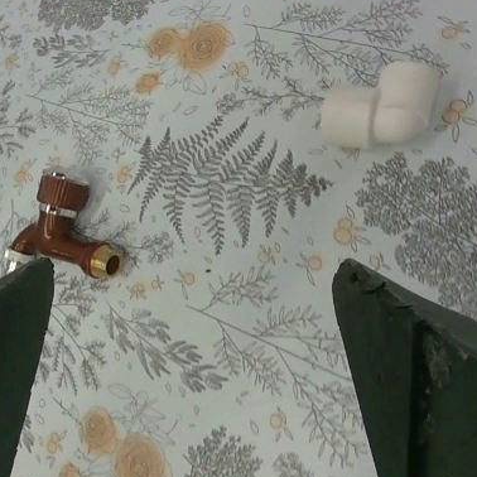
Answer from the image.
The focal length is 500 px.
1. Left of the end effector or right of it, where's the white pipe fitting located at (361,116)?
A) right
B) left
A)
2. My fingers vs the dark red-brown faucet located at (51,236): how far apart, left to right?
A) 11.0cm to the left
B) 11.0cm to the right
A)
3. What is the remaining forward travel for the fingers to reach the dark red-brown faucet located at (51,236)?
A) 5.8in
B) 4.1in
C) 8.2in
A)
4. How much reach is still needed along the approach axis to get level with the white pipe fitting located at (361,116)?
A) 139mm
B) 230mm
A)
